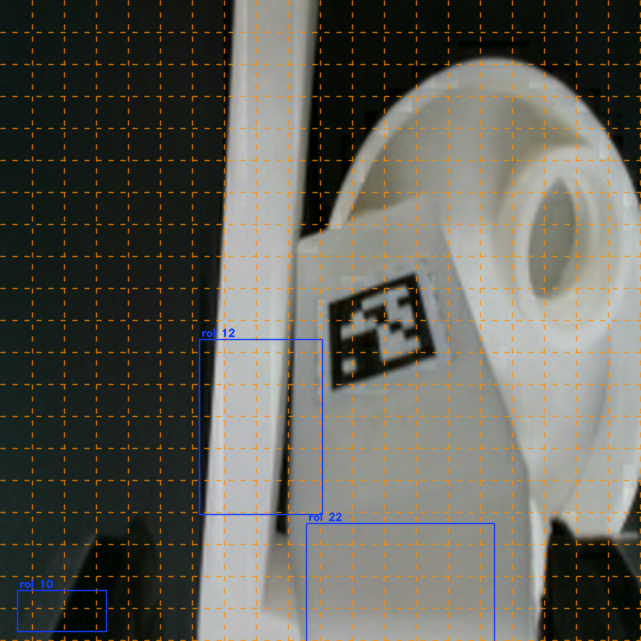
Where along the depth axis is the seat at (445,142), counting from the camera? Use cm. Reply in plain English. I'd estimate 14.5cm.
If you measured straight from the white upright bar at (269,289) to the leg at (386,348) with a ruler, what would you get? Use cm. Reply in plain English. I get 5.6cm.
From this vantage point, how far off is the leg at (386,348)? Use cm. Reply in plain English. Somewhere near 8.9cm.
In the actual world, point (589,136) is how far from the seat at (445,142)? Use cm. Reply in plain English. Somewhere around 3.9cm.
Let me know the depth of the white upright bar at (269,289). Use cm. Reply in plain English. 13.7cm.
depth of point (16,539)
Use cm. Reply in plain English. About 18.8cm from the camera.
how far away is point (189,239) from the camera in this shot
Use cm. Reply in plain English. Close to 16.6cm.
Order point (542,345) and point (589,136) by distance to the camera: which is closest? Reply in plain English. Point (589,136) is the nearer one.
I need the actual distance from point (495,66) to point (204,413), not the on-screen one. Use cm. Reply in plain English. Looks like 11.9cm.
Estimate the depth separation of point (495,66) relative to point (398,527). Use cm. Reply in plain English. Roughly 5.8cm farther from the camera.
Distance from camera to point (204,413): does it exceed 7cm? Yes.
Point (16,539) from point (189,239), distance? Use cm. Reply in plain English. They're about 10.3cm apart.
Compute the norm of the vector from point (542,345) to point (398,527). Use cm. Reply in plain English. Looks like 10.5cm.
